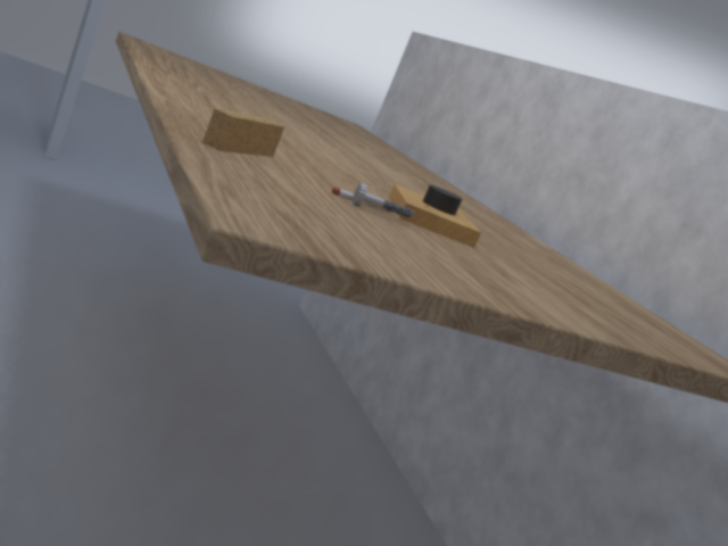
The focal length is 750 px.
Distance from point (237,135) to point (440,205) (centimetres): 29.0cm
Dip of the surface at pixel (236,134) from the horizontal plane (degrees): 90 deg
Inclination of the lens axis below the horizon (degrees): 14 deg
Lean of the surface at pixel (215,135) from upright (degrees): 0 deg
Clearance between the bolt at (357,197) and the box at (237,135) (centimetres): 14.8cm
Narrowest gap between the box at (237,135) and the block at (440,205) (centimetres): 18.0cm
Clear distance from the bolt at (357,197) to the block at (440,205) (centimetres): 1.7cm
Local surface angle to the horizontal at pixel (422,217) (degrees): 89 deg
